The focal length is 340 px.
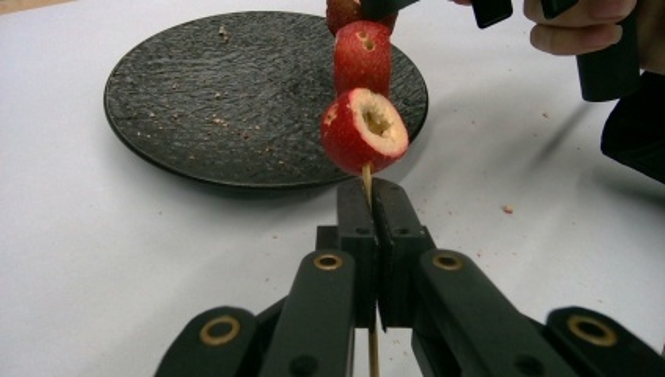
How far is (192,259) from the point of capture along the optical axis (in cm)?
16.0

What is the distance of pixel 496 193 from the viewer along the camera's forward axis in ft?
0.672

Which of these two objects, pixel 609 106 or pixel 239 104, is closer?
pixel 239 104

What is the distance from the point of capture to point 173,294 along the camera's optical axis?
0.148 meters

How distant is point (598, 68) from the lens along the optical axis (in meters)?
0.183

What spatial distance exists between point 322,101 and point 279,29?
0.095m

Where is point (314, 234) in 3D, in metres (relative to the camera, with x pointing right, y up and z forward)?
(-0.009, -0.024, 0.175)

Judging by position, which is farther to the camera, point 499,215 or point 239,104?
point 239,104

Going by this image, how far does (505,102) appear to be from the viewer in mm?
275

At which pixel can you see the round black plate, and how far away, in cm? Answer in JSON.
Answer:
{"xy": [195, 95], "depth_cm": 22.6}

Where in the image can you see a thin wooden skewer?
(364, 175)

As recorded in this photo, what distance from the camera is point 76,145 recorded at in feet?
0.664

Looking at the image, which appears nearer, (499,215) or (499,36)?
(499,215)

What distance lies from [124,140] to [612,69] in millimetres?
262

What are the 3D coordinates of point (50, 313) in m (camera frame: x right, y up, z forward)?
(-0.115, -0.052, 0.138)

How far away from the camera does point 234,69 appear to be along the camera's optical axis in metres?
0.253

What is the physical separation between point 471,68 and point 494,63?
0.030 m

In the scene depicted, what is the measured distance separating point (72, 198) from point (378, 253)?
6.89 inches

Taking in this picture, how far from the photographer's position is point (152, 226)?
0.170 m
